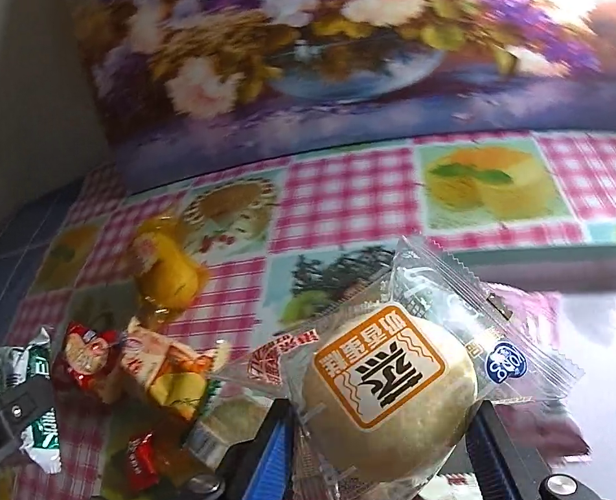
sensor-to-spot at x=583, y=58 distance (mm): 287
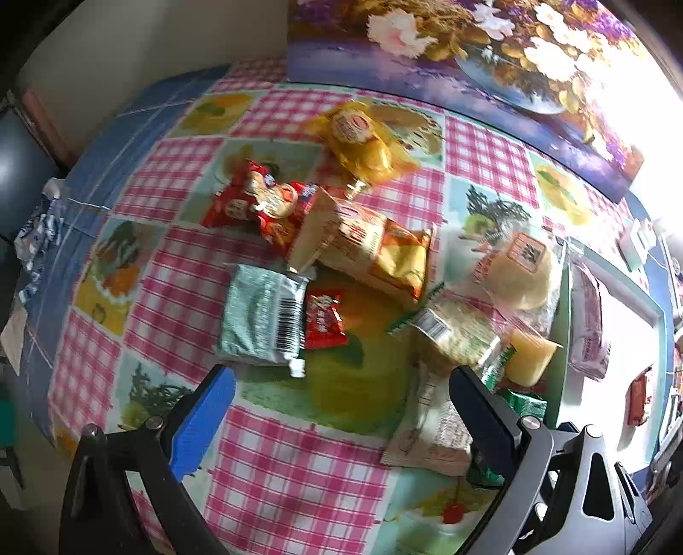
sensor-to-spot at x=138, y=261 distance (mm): 201
